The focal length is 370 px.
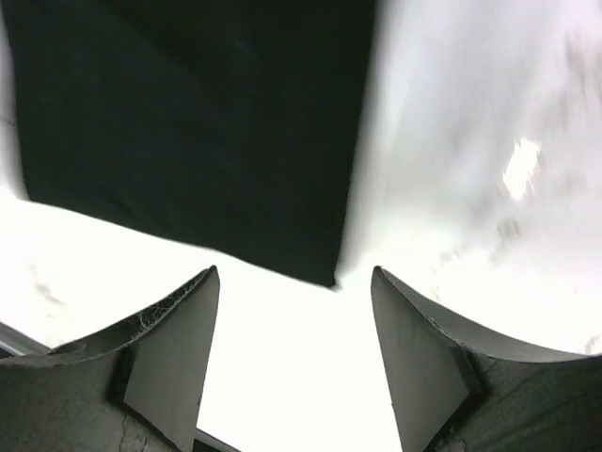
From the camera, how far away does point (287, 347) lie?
24.3cm

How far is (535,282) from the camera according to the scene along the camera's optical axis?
0.547 feet

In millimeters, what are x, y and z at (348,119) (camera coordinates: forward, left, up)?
(172, -23, 50)

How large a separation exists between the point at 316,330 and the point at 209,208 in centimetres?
9.9

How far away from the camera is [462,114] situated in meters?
0.154

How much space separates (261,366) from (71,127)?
0.677 ft

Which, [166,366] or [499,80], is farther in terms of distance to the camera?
[499,80]

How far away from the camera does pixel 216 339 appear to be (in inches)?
10.62

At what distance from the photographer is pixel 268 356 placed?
25.4 centimetres

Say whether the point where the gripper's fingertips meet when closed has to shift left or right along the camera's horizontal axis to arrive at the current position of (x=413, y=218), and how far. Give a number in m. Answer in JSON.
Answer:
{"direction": "right", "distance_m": 0.057}

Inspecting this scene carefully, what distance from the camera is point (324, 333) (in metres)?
0.227

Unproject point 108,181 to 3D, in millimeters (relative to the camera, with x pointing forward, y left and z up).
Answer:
(240, 126, 30)

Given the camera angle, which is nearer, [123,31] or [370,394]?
[123,31]

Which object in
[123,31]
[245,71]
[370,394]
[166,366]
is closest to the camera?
[166,366]

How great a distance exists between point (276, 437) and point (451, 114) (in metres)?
0.261

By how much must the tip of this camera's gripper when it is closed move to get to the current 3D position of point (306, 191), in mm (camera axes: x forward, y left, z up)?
(41, -5, 39)

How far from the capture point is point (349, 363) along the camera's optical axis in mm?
227

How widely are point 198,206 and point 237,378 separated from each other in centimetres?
13.9

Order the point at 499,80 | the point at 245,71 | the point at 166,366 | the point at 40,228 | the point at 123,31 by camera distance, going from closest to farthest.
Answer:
the point at 166,366 < the point at 499,80 < the point at 245,71 < the point at 123,31 < the point at 40,228

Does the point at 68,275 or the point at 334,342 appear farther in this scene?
the point at 68,275

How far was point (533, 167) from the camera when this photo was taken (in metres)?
0.151

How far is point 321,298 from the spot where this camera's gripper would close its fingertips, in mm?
74

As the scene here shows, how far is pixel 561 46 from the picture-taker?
0.134 metres

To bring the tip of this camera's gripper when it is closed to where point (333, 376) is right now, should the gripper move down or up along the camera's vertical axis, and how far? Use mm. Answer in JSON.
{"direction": "down", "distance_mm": 76}

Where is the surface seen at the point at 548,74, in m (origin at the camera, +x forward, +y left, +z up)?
(0.138, -0.095, 0.058)

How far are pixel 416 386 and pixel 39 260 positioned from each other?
35.5 centimetres

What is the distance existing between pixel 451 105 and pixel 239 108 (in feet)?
0.326
